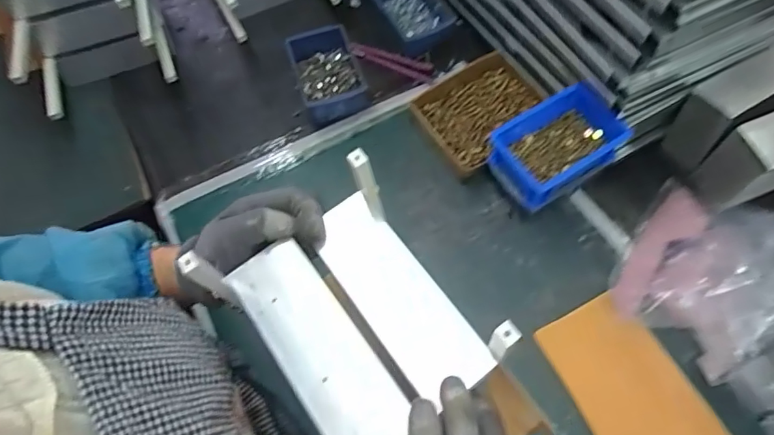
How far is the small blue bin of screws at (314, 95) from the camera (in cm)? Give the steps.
Opposite edges: (313, 29), (343, 118)
Physical size ≈ 14.1 cm
Apparent size = sqrt((343 - 313)^2 + (118 - 29)^2) = 94 px
Focal length ≈ 490 px
Depth = focal length * physical size / apparent size = 490 * 14.1 / 94 = 73.5 cm
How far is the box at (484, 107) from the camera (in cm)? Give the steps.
Opposite edges: (442, 154), (536, 84)
Physical size ≈ 16.8 cm
Apparent size = sqrt((536 - 442)^2 + (154 - 84)^2) = 117 px
Depth = focal length * physical size / apparent size = 490 * 16.8 / 117 = 70.4 cm
